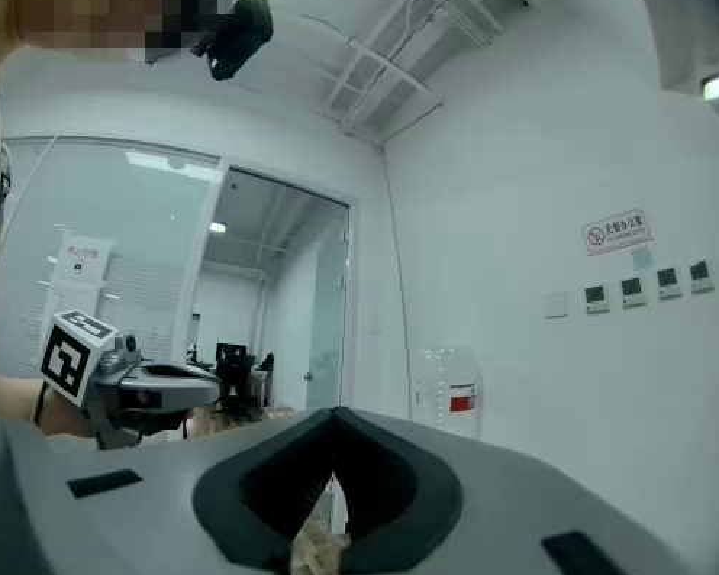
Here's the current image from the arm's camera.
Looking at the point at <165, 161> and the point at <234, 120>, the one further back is the point at <234, 120>.
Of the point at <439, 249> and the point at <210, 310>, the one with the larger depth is the point at <210, 310>.
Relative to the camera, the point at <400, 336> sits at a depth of 1.31 metres.
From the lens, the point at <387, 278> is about 1.51 metres away.
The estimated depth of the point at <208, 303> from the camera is 3.70 metres.
